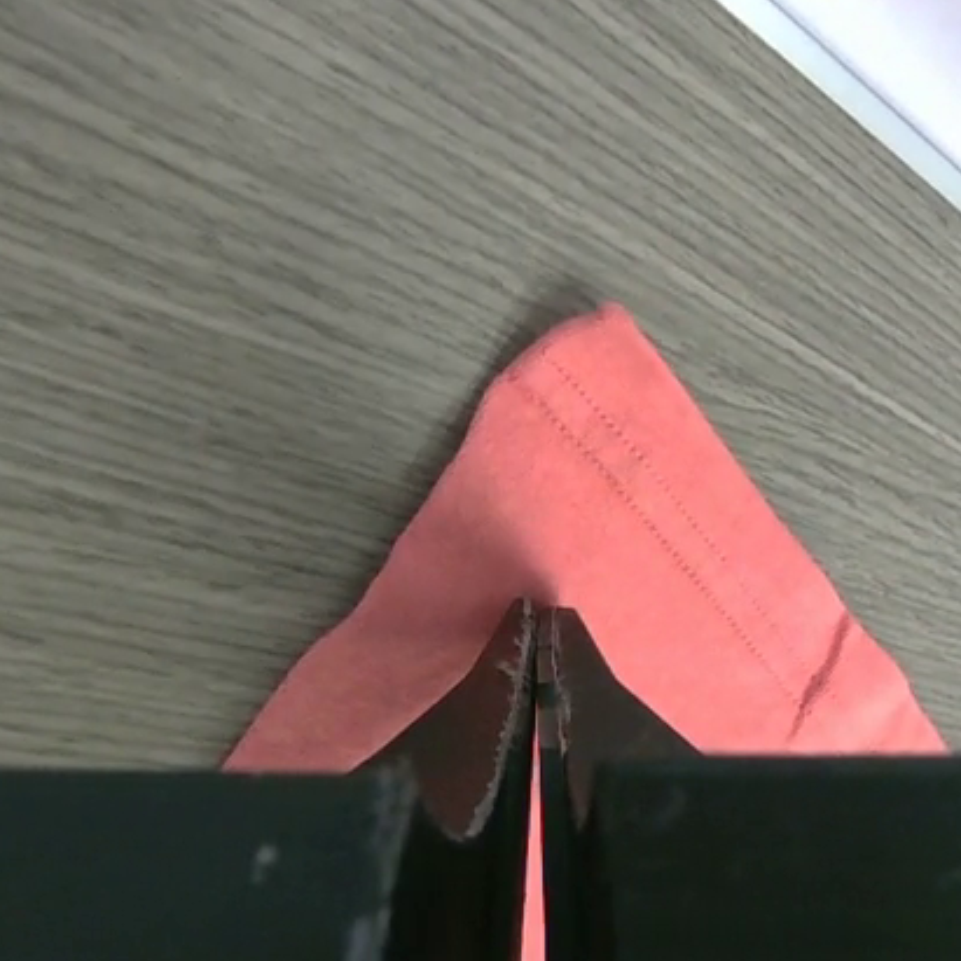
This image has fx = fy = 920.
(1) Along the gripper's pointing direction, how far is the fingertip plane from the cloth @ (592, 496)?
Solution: 1.7 centimeters or so.
